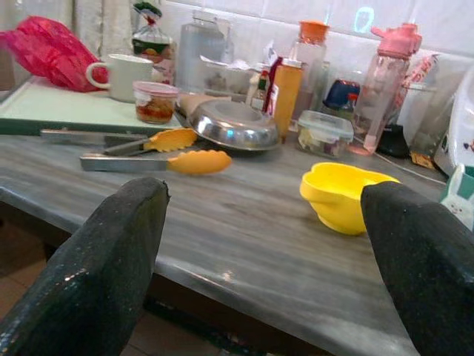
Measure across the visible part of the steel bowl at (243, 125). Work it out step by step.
True span ≈ 16.0 cm
Edges: (188, 119), (277, 130)
Span in the image = sqrt((277 - 188)^2 + (130 - 119)^2) = 90 px
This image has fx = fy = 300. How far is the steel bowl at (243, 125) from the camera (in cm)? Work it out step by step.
Distance = focal length * true span / span in the image = 300 * 16.0 / 90 = 53.3 cm
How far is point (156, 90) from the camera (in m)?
0.508
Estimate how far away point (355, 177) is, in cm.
39.4
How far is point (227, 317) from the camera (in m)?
0.245
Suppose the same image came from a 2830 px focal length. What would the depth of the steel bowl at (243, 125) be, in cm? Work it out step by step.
Distance = focal length * true span / span in the image = 2830 * 16.0 / 90 = 503.1 cm
